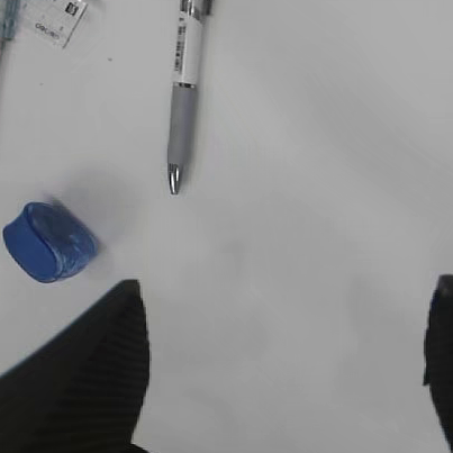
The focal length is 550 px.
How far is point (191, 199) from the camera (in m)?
0.286
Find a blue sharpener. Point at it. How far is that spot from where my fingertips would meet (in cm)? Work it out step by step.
Where the fingertips would meet: pixel (283, 293), depth ≈ 12.1 cm
Blue sharpener: pixel (48, 243), depth ≈ 25.7 cm
Forward = object depth - fingertip depth = 25.7 - 12.1 = 13.6 cm
Right of the fingertips ≈ -11.0 cm
Down from the fingertips ≈ 0.5 cm
Distance = √(forward² + right² + down²) = √(13.6² + (-11.0)² + 0.5²) = 17.5 cm
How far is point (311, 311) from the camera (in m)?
0.290
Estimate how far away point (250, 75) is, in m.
0.276
